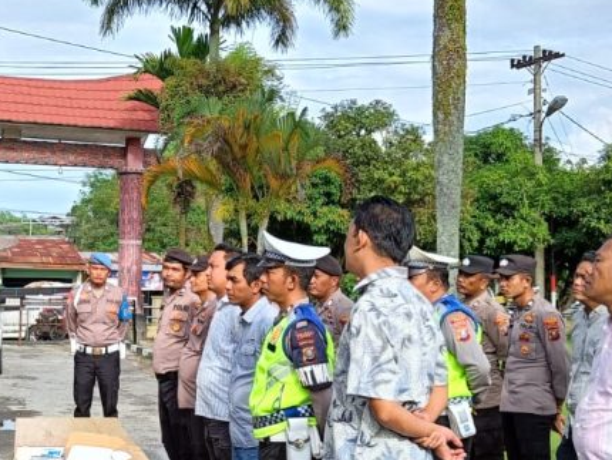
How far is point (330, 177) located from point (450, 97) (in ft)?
53.6

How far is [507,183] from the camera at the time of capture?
30.1 metres

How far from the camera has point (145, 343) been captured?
24206mm

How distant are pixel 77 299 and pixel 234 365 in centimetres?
403

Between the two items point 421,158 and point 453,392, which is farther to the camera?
point 421,158

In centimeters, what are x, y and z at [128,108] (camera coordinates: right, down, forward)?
(-423, -289, 2444)

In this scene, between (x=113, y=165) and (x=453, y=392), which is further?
(x=113, y=165)

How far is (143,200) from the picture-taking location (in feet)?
81.3

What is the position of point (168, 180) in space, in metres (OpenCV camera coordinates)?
(-2.97, -1.08, 22.22)

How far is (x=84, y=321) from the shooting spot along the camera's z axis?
28.6ft

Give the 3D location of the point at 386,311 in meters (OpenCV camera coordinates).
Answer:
(0.25, 0.27, 3.45)

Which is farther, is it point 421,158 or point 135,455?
point 421,158

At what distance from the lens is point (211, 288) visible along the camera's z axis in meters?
6.61

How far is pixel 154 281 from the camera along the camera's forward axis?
39350 mm

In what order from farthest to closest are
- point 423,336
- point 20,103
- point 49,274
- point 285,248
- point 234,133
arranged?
point 49,274 > point 20,103 > point 234,133 > point 285,248 > point 423,336

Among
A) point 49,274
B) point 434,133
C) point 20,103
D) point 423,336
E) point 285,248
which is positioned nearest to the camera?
point 423,336

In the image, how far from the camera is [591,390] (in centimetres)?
392

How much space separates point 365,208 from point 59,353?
776 inches

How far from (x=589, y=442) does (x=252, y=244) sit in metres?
19.8

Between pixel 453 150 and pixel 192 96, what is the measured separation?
1213cm

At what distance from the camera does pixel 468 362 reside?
579cm

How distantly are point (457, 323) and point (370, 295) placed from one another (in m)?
2.37

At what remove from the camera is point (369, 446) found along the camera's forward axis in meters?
3.43
